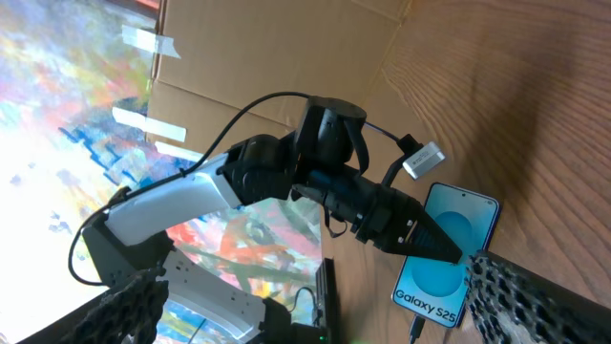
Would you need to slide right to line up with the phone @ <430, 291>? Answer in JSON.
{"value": true}
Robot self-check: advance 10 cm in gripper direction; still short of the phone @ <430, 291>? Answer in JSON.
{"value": true}
